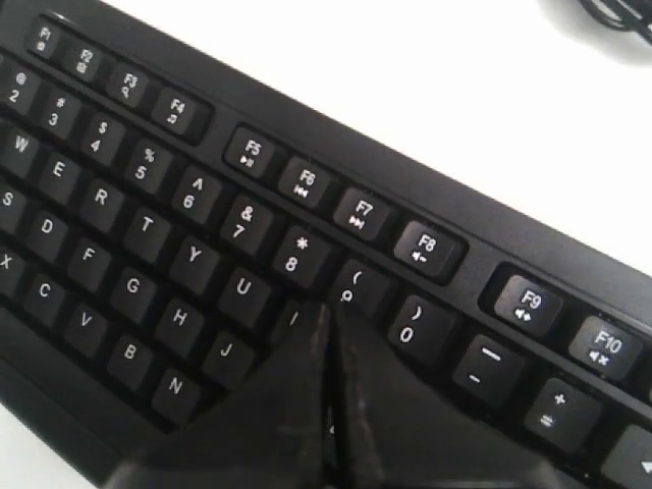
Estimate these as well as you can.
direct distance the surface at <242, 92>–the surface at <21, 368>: 4.8 in
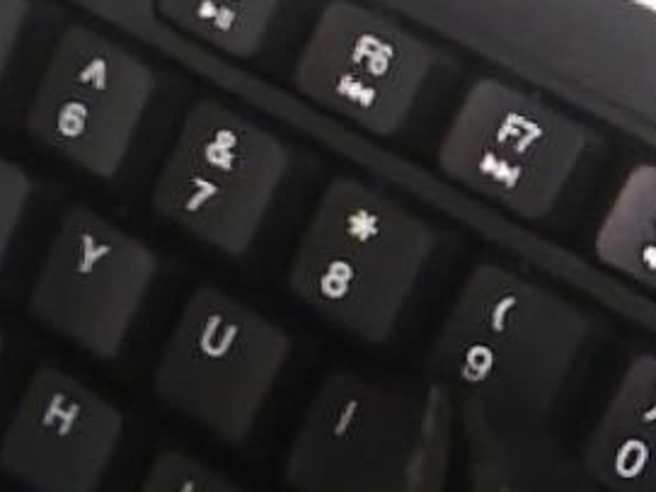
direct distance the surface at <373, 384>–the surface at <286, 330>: 0.5 in
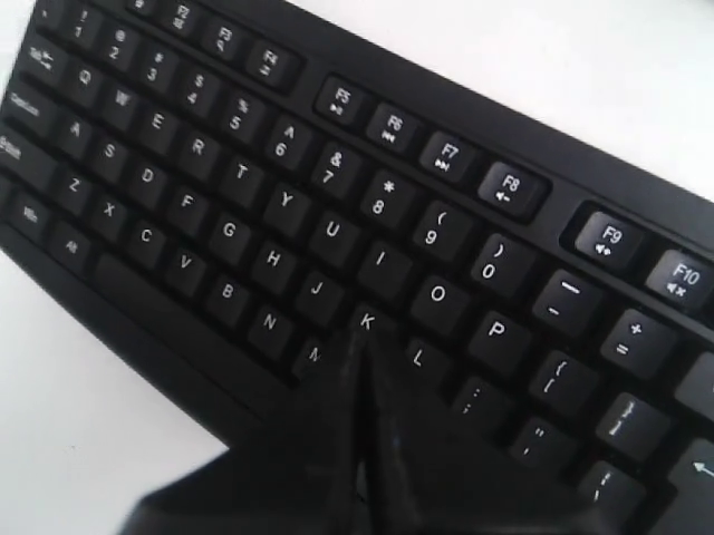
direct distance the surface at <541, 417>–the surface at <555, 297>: 1.3 in
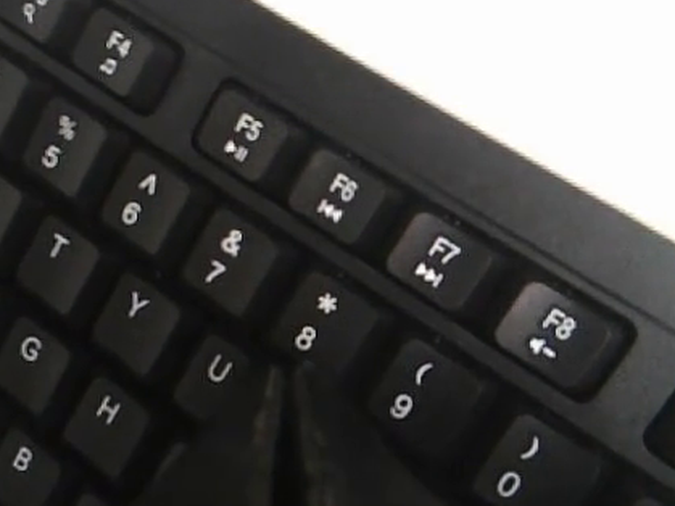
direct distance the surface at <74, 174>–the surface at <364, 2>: 2.4 in
